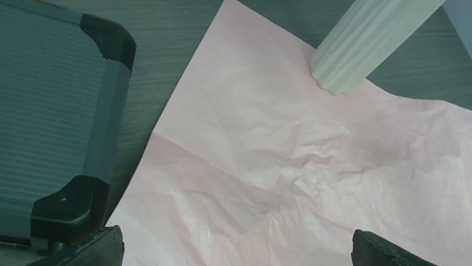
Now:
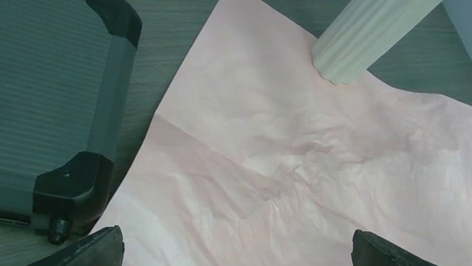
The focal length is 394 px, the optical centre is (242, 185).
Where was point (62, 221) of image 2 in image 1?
[60, 244]
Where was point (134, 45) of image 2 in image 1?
[128, 67]
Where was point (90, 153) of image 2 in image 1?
[86, 177]
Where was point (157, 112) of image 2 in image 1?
[155, 130]
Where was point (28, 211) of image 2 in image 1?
[27, 236]
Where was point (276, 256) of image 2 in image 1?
out of view
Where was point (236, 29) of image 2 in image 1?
[233, 43]
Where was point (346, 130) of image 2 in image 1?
[345, 140]
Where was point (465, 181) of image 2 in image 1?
[468, 187]
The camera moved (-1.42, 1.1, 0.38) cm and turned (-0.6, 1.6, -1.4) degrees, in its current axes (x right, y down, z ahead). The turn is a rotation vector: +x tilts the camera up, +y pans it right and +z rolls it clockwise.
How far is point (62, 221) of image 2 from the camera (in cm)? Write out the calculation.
Match in image 1: (60, 244)
Lens distortion: small
Corrected for the turn = (60, 244) rotated by (0.6, -1.6, 1.4) degrees = (45, 236)
Parallax in x = 45 − 62 = -17 px
Pixels from centre = 45 − 242 = -197 px
Depth = (focal length × move right − pixels from centre × move ahead) / parallax = (394 × (-1.42) − (-197) × 0.38) / (-17) = (-559.48 − (-74.86)) / (-17) = -484.62 / (-17) = 28.5 cm
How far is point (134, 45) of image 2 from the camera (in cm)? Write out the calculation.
Match in image 1: (128, 67)
Lens distortion: small
Corrected for the turn = (128, 67) rotated by (0.6, -1.6, 1.4) degrees = (119, 59)
Parallax in x = 119 − 134 = -15 px
Pixels from centre = 119 − 242 = -123 px
Depth = (focal length × move right − pixels from centre × move ahead) / parallax = (394 × (-1.42) − (-123) × 0.38) / (-15) = (-559.48 − (-46.74)) / (-15) = -512.74 / (-15) = 34.2 cm
